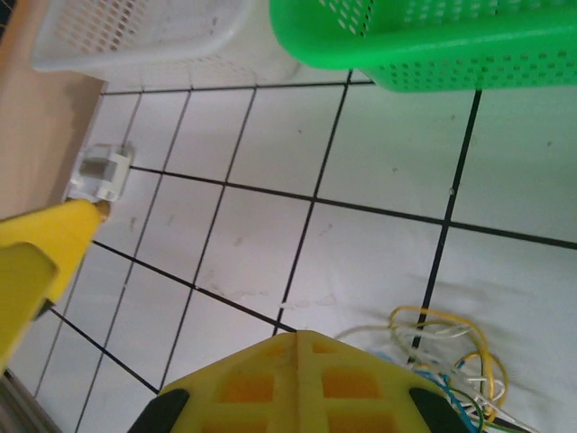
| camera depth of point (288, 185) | 11.7 in |
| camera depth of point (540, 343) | 7.3 in |
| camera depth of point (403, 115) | 10.1 in |
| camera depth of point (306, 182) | 11.4 in |
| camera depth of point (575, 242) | 7.4 in |
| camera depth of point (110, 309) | 15.2 in |
